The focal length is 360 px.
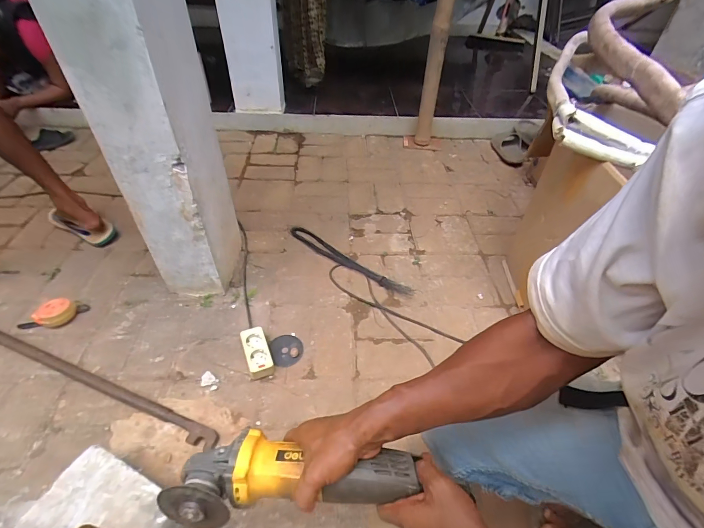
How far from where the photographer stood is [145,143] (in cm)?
69.7

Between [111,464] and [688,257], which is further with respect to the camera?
[111,464]

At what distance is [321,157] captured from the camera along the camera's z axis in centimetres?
171.3

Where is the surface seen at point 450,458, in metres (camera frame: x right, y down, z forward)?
(0.139, 0.275, 0.503)

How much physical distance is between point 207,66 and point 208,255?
68.97 inches

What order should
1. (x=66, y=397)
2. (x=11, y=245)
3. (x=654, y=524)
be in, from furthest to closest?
(x=11, y=245)
(x=66, y=397)
(x=654, y=524)

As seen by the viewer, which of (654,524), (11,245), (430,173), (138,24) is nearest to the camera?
(654,524)

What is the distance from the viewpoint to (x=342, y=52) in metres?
2.250

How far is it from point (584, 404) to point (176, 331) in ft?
2.915

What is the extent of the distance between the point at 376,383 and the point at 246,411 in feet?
0.971

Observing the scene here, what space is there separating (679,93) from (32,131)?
256.9 centimetres

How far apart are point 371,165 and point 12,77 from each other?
6.438ft

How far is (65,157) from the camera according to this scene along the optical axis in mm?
1594

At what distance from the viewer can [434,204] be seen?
1409 millimetres

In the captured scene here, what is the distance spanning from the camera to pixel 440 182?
1.551 meters

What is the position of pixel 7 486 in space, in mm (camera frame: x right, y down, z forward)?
(-644, 417, 666)

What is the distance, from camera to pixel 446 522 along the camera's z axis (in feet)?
1.099

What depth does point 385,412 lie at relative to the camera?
1.247 feet

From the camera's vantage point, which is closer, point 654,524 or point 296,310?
point 654,524

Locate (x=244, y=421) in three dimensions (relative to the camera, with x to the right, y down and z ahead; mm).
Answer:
(-230, 336, 759)

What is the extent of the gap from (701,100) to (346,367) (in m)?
0.779

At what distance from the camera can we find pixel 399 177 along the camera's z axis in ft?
5.108

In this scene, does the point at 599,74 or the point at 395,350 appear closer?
the point at 395,350
